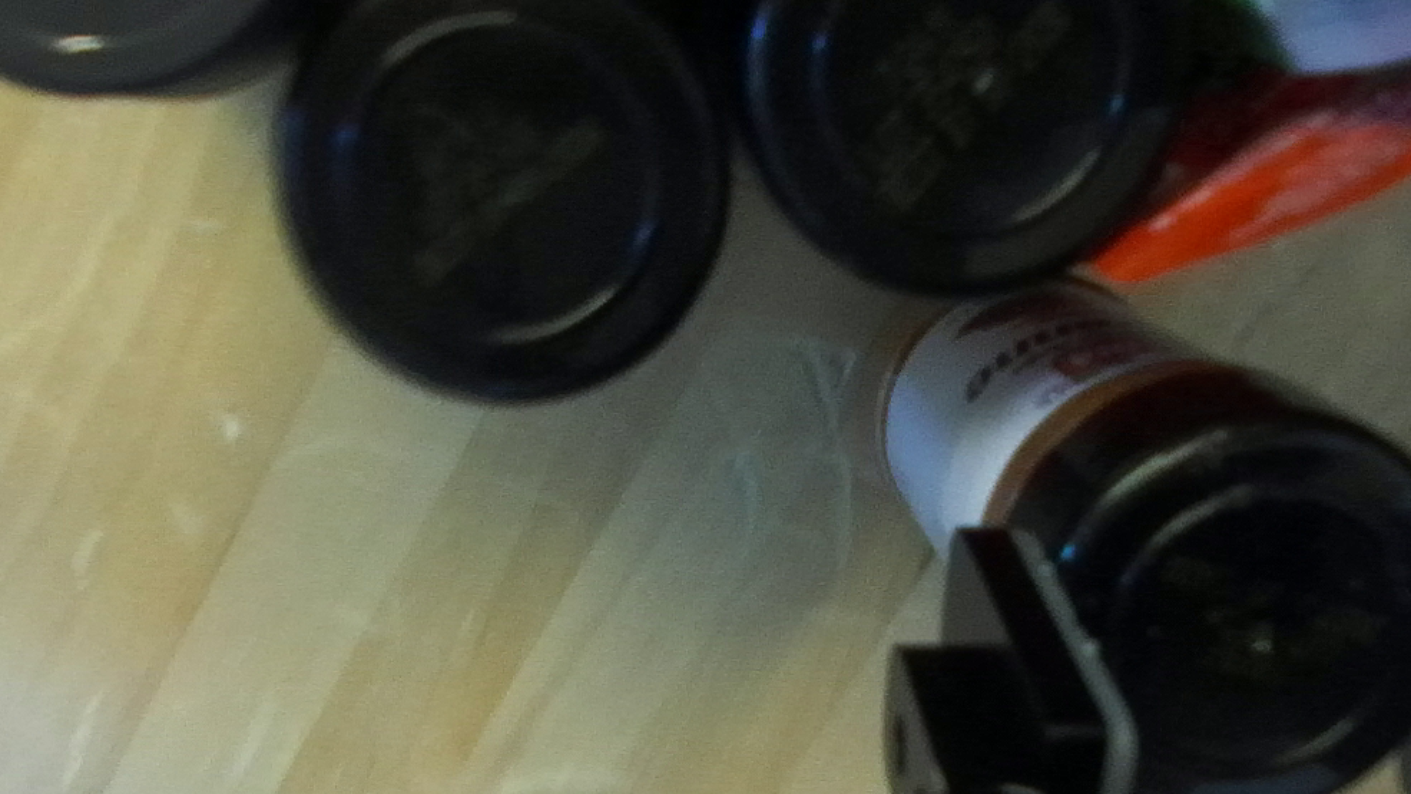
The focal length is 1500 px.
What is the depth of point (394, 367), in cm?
15.2
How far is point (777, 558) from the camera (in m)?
0.275
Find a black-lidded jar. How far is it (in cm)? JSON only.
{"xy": [1246, 533], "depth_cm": 14.8}
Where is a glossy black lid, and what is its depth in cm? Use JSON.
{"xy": [502, 141], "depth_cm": 14.3}
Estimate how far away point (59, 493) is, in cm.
26.3
